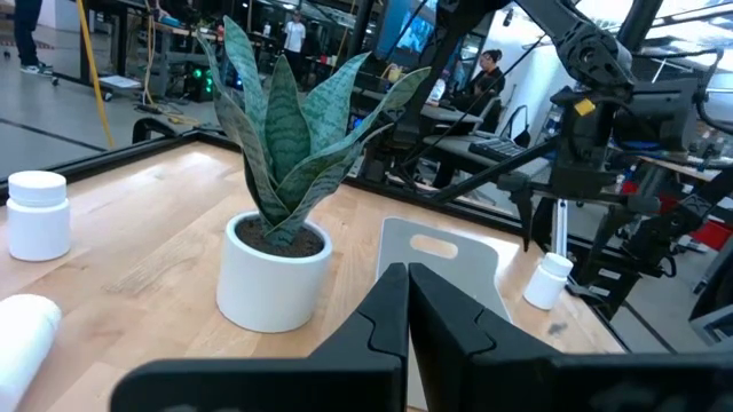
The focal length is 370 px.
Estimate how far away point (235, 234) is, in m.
0.315
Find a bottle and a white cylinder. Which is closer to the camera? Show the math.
Bottle: at (39, 216), depth ≈ 30.8 cm
White cylinder: at (553, 269), depth ≈ 48.4 cm
Compare the depths: 30.8 < 48.4
Closer to the camera: bottle
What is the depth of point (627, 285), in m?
0.784
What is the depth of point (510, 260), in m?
0.635
